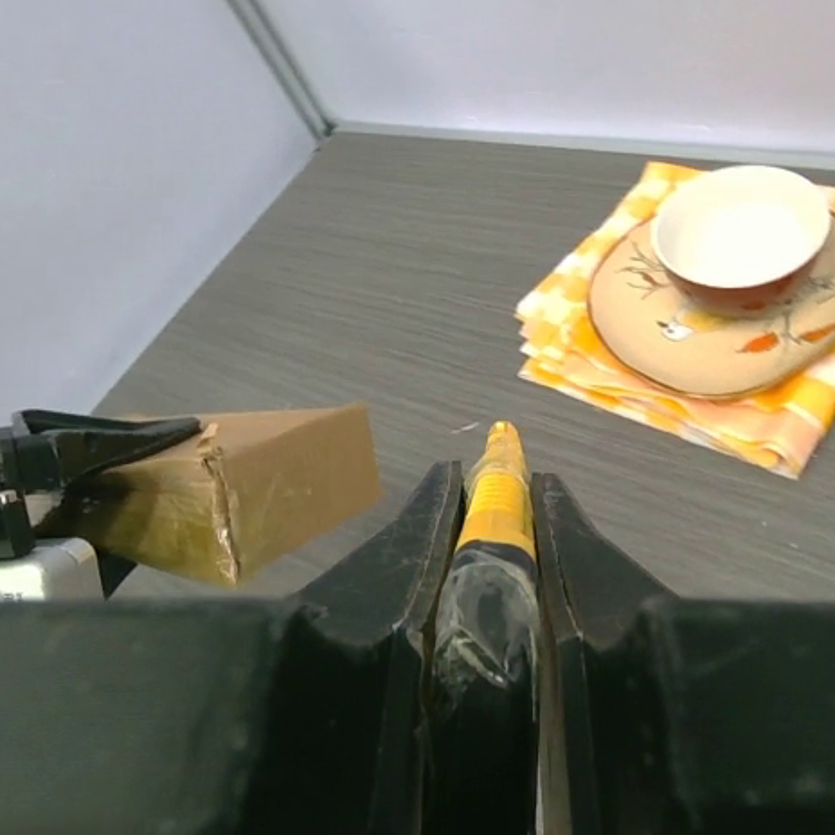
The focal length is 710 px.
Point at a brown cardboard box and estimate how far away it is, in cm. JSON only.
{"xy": [229, 501], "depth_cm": 27.3}
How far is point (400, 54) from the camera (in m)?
0.781
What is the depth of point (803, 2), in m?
0.519
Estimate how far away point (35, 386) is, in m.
0.749
